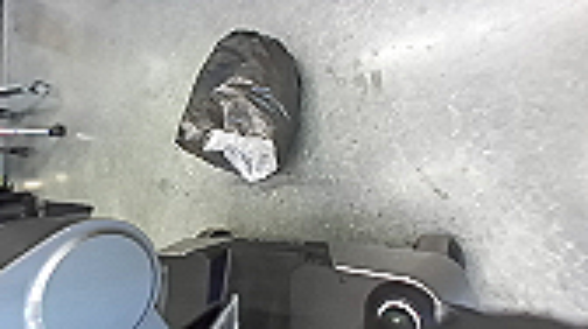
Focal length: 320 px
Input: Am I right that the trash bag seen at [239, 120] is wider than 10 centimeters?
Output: Yes
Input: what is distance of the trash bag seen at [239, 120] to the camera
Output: 68.2 centimeters
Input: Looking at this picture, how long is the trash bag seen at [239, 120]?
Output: 36.1 centimeters
